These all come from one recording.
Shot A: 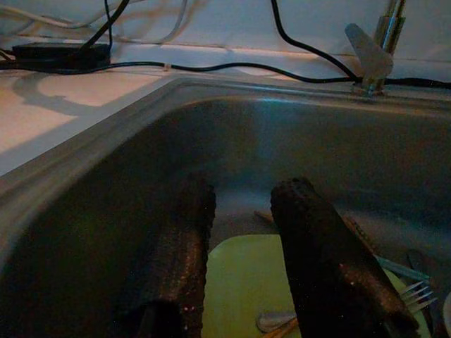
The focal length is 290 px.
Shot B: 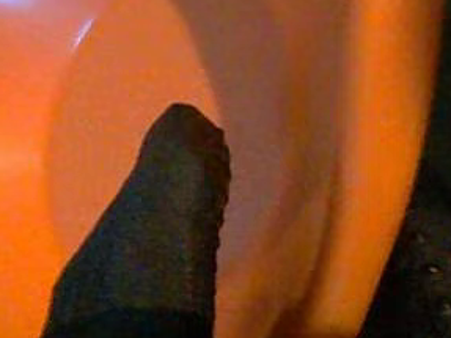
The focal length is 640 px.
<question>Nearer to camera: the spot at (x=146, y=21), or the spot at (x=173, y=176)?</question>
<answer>The spot at (x=173, y=176) is nearer the lens.</answer>
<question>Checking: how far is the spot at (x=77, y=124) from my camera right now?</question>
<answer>It's roughly 7.6 inches from the lens.</answer>
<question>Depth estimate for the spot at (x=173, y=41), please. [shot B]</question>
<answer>Roughly 6.6 inches from the viewpoint.</answer>
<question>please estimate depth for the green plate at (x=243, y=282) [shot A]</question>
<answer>About 11.8 inches.</answer>
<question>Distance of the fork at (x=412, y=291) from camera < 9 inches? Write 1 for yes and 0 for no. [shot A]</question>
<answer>0</answer>
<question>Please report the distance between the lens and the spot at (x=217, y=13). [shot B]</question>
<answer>Maybe 6.1 inches.</answer>
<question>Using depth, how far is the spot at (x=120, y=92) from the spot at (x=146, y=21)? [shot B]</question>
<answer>0.9 inches or so.</answer>
